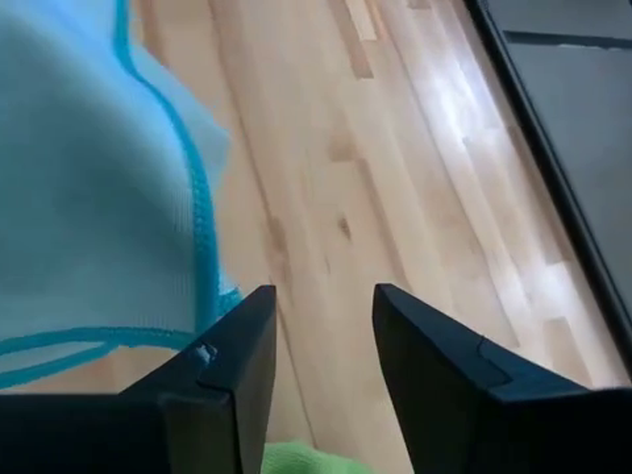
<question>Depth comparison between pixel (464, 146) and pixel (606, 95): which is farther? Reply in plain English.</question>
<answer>Seen from the camera, of pixel (464, 146) and pixel (606, 95) the further one is pixel (606, 95).</answer>
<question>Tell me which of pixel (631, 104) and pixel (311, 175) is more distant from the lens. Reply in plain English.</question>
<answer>Of pixel (631, 104) and pixel (311, 175), the one with the larger depth is pixel (631, 104).</answer>
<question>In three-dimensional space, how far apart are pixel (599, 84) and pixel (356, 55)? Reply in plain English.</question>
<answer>Pixel (356, 55) lies at a distance from pixel (599, 84) of about 2203 millimeters.</answer>
